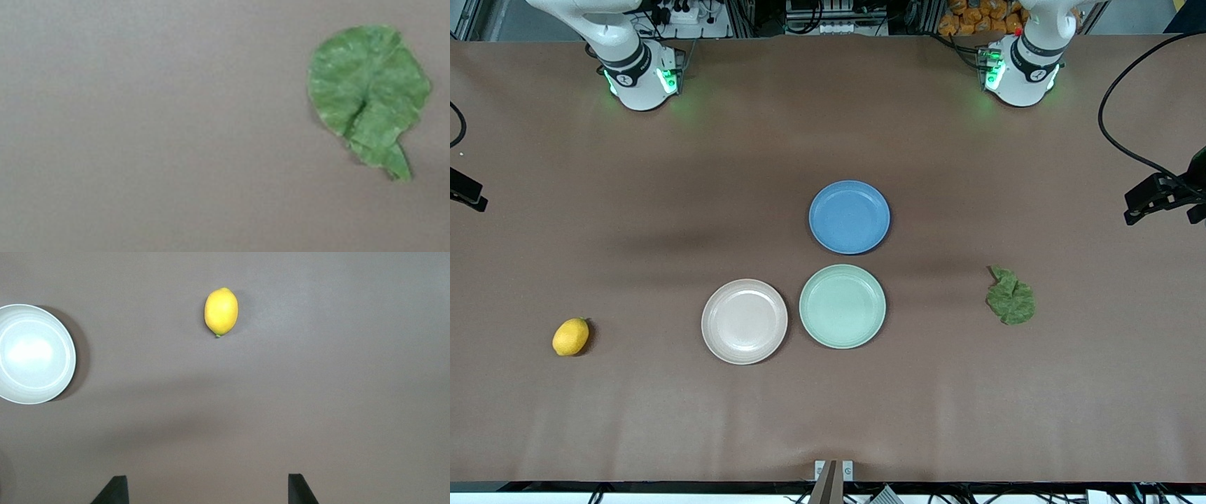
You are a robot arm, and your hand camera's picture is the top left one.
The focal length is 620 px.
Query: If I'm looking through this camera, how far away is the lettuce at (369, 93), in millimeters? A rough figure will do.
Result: 574 millimetres
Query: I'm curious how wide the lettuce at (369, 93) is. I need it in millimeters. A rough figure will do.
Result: 110 millimetres
